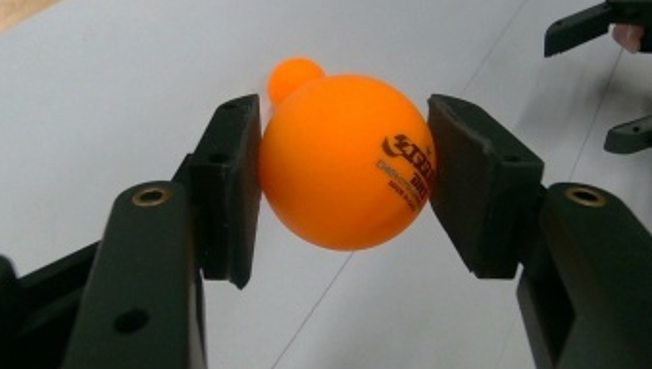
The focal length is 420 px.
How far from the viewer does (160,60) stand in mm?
300

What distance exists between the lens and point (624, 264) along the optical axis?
0.063 meters

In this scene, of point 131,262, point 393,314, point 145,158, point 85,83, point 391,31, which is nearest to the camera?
point 131,262

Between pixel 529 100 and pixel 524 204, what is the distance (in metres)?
0.276

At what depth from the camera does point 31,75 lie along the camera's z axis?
27.9 cm

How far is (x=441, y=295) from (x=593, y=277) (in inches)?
7.17

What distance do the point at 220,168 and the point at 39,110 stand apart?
25.5 cm

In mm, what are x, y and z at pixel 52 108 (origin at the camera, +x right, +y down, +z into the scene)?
(-180, -50, 267)

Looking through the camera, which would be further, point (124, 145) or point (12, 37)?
point (12, 37)

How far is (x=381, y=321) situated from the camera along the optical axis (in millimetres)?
223

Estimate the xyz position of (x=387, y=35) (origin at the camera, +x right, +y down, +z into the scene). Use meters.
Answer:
(0.051, -0.125, 0.345)

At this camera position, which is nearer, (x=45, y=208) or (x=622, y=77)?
(x=45, y=208)

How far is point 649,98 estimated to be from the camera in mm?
339

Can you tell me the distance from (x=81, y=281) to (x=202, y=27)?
291 mm

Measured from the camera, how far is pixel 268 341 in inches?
8.31

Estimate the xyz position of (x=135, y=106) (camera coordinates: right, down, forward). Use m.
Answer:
(-0.128, -0.053, 0.276)

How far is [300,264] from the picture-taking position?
0.234 m

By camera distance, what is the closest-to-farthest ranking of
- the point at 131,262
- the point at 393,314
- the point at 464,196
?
the point at 131,262
the point at 464,196
the point at 393,314

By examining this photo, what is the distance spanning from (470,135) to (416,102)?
0.225 metres

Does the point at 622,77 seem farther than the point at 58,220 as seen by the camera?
Yes

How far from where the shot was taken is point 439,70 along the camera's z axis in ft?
1.080

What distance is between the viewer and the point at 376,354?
21.4 centimetres

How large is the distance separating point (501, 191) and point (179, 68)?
27.2 centimetres
